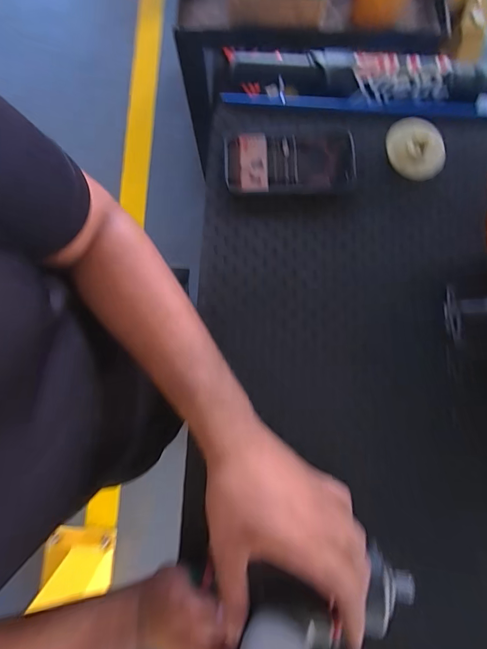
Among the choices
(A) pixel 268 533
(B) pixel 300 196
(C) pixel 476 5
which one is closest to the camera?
(A) pixel 268 533

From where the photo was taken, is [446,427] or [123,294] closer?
[123,294]

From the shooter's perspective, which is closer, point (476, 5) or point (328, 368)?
point (328, 368)

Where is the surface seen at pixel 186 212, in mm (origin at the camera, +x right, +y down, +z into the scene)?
(-261, -530, 1575)

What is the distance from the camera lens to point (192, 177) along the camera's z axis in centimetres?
149.4

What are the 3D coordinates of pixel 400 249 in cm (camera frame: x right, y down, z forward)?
(18.0, -9.0, 41.0)

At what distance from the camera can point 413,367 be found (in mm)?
413

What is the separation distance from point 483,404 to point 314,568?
243 millimetres

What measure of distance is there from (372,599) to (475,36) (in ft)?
5.44

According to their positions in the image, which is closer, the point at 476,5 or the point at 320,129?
the point at 320,129

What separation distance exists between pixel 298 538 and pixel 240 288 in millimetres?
223

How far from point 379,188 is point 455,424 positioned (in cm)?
26.4

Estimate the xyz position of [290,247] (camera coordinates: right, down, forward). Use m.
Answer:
(0.054, -0.092, 0.402)

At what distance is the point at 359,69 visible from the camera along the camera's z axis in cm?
42.6

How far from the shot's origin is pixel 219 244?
402mm

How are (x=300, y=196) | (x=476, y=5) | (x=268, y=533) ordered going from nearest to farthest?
1. (x=268, y=533)
2. (x=300, y=196)
3. (x=476, y=5)

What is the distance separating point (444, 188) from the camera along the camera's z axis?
0.41 m

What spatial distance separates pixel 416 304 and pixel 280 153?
229 mm

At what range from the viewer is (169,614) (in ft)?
1.12

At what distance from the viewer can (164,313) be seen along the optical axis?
0.31 metres

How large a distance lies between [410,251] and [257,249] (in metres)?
0.17

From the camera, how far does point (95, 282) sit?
11.73 inches

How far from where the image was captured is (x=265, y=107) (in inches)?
15.57
